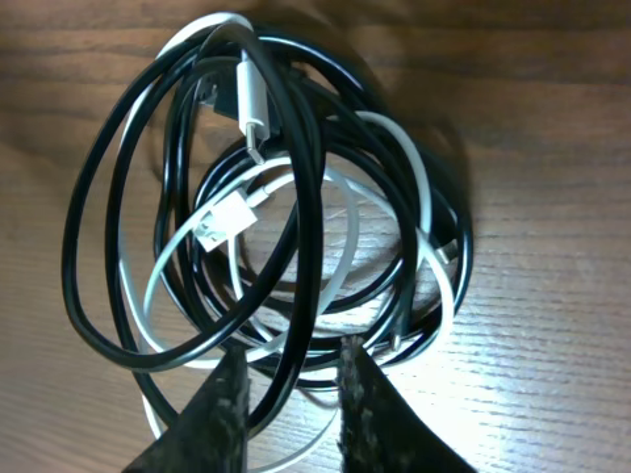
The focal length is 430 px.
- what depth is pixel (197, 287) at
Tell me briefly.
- Around 16.8 centimetres.
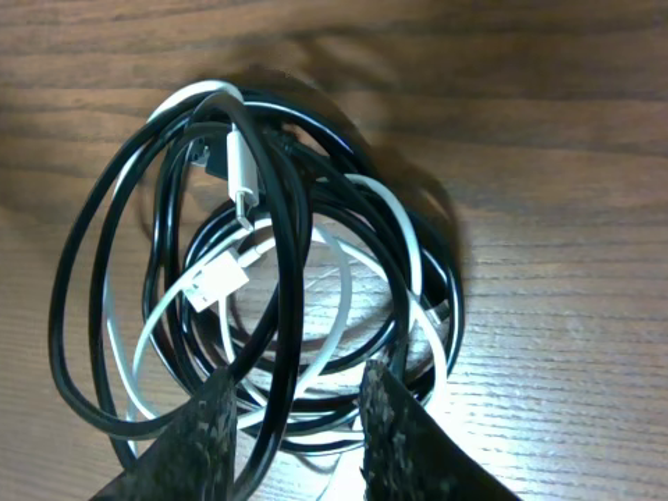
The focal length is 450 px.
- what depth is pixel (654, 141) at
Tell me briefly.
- Around 13.4 centimetres.
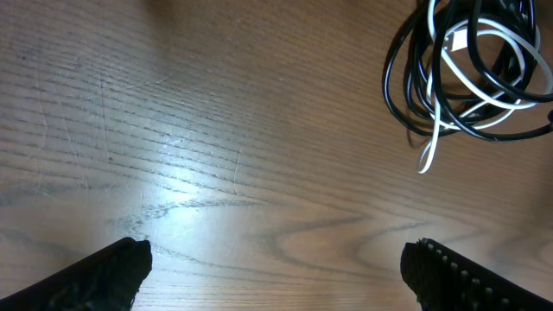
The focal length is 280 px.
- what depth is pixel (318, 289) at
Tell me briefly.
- Around 30.7 centimetres.
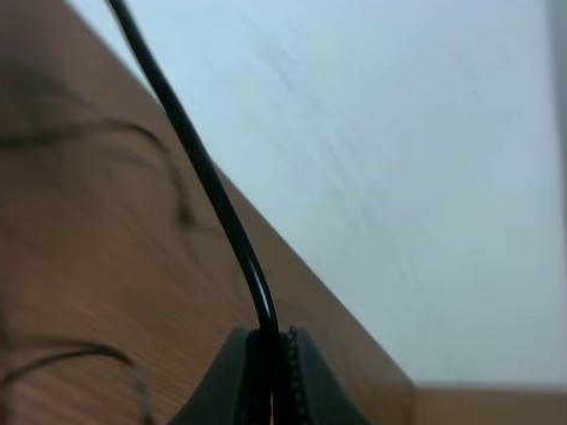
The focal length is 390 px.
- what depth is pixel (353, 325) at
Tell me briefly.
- Around 78.1 centimetres.
